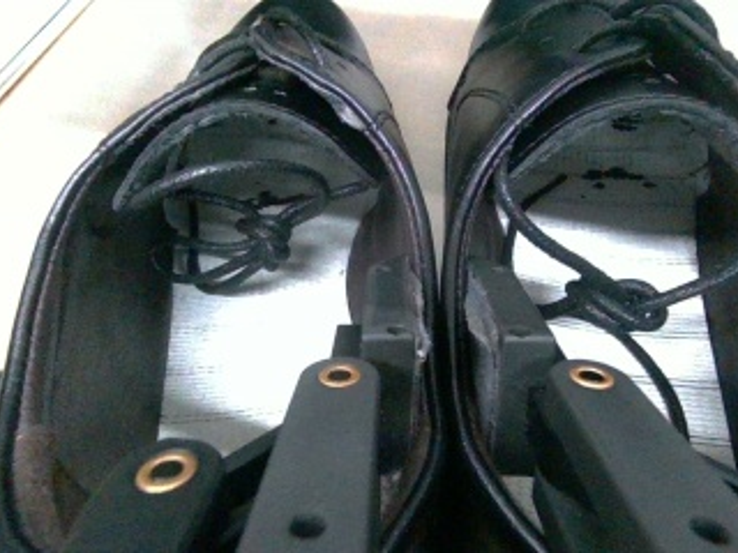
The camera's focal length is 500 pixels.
Q: How much depth separates the surface at x=127, y=197 from the surface at x=243, y=432? (Unit: meters)
A: The surface at x=243, y=432 is farther by 0.044 m.
Q: Is it the surface at x=100, y=226 or the surface at x=236, y=236 that's closer to the camera?
A: The surface at x=100, y=226 is the nearer one.
Q: What's the depth to the surface at x=176, y=385? (Unit: meters)
A: It's 0.203 m away.
Q: Tell me the distance from the viewpoint to the surface at x=81, y=250. (Unit: meters)
A: It's about 0.138 m away.
